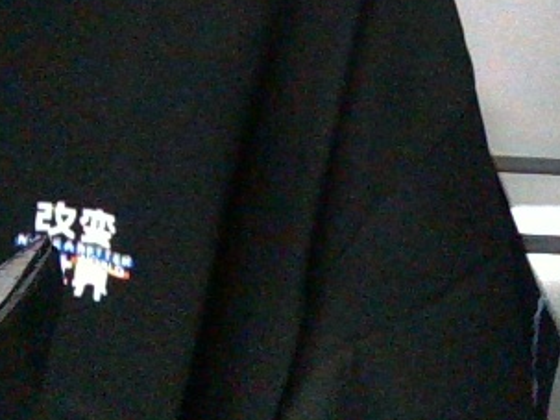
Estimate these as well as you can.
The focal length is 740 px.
Q: is the surface at (272, 247) nearer to camera compared to the chest at (156, 49)
Reply YES or NO.
A: NO
Q: is the surface at (41, 100) nearer to camera compared to the surface at (36, 328)
Reply YES or NO.
A: NO
Q: is the surface at (56, 36) nearer to camera compared to the surface at (280, 393)
Reply YES or NO.
A: YES
Q: Range to the surface at (381, 2)? Give it in mm. Leave out the unit.
A: 254
